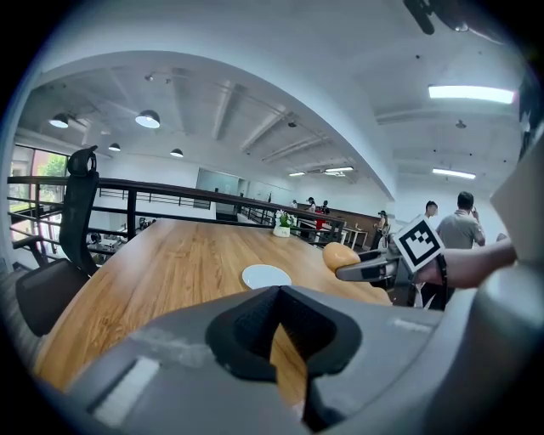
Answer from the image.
far object pixel column 244, row 254 vs the plate at pixel column 265, row 276	Pixel column 244, row 254.
camera-nearest of pixel column 284, row 149 and pixel column 351, row 139	Pixel column 351, row 139.
measured depth of pixel column 332, row 155	13.6 ft.
